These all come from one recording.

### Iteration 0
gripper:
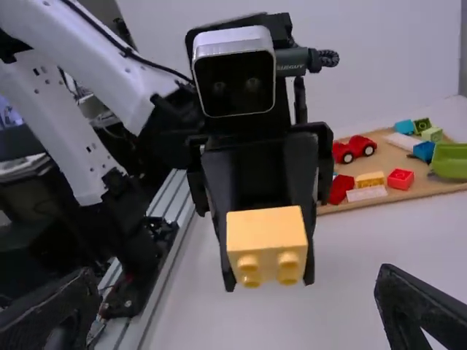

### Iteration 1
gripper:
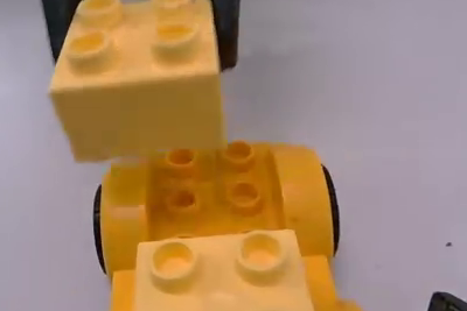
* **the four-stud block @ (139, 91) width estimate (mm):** 32
